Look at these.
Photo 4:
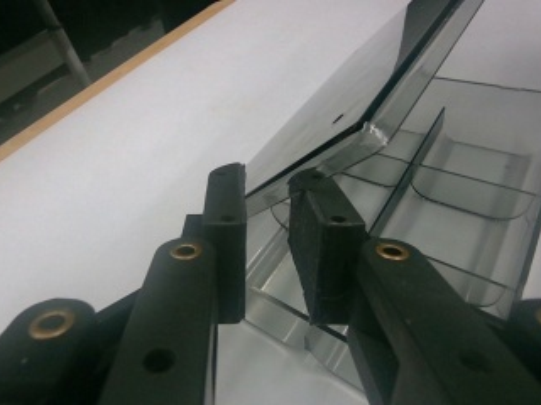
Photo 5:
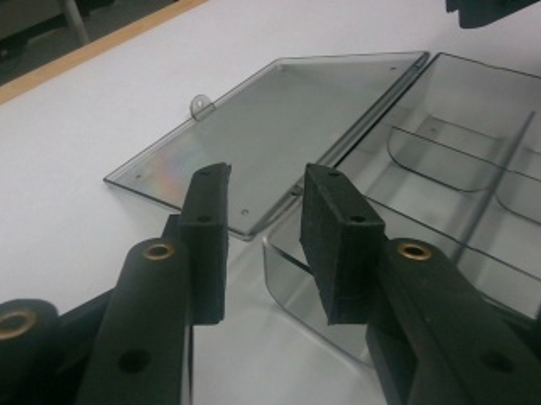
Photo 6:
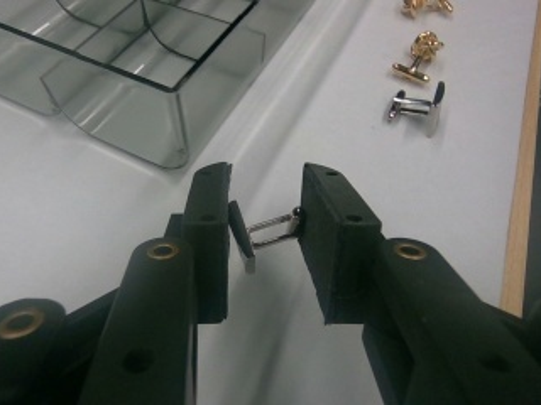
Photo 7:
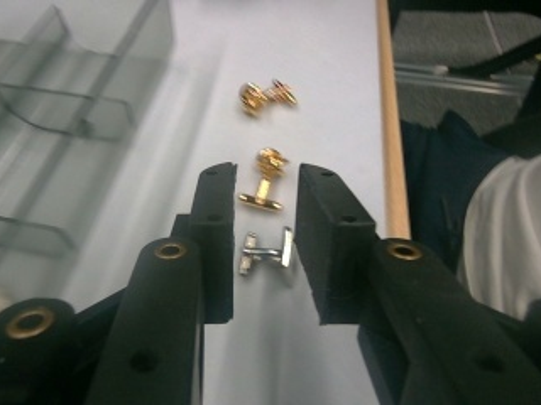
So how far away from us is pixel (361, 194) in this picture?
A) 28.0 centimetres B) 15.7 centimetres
B
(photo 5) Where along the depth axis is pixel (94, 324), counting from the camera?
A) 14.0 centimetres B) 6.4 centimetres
B
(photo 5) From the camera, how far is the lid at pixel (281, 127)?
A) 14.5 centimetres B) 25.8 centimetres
B
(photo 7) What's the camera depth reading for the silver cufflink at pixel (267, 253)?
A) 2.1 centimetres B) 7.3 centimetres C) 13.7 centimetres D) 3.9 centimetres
C
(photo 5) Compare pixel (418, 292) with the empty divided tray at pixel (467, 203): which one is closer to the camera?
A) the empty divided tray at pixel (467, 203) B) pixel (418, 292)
B
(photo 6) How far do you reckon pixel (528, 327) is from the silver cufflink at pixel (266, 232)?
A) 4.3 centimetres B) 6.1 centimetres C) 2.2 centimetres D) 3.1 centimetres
B
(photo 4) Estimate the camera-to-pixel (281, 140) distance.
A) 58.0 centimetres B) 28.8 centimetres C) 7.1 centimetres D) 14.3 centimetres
B
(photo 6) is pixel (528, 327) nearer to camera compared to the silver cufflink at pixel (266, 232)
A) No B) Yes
B
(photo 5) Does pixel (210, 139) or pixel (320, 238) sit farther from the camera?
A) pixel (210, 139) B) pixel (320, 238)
A
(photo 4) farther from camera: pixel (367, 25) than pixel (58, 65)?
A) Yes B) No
B
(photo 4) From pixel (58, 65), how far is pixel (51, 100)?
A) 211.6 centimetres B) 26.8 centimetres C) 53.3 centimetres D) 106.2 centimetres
B
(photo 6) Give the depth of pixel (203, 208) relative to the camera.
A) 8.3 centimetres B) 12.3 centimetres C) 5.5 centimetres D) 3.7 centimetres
A
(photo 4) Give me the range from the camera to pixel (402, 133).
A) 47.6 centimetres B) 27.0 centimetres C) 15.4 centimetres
B
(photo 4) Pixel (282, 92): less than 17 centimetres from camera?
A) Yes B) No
B
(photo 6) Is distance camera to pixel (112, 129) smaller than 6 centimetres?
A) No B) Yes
A
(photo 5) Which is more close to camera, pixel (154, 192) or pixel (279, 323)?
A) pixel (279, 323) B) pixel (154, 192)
A
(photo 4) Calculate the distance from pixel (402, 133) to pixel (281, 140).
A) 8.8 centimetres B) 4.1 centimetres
A
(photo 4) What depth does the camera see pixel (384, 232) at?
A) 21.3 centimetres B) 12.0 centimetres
A
